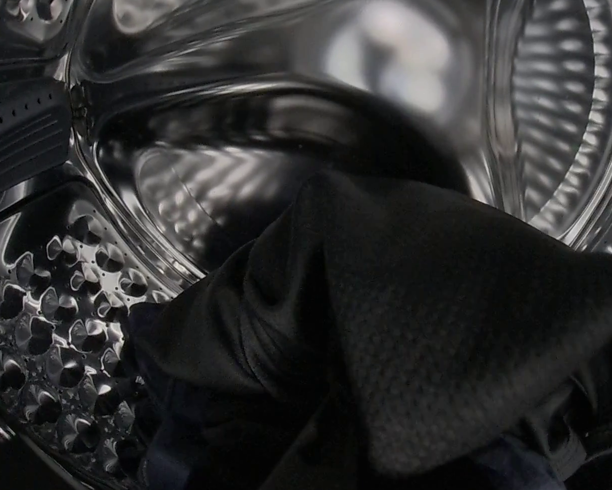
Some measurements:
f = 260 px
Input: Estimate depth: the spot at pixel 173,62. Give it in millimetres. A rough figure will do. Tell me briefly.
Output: Around 146 mm.
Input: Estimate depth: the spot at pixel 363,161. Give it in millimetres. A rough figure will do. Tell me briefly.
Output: Around 159 mm.
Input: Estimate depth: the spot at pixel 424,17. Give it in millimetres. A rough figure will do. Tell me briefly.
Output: Around 99 mm.
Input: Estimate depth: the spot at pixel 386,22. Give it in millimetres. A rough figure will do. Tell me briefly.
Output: Around 105 mm.
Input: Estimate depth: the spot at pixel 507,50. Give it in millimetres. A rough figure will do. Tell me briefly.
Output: Around 97 mm.
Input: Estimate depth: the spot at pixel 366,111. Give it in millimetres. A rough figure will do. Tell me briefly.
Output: Around 141 mm.
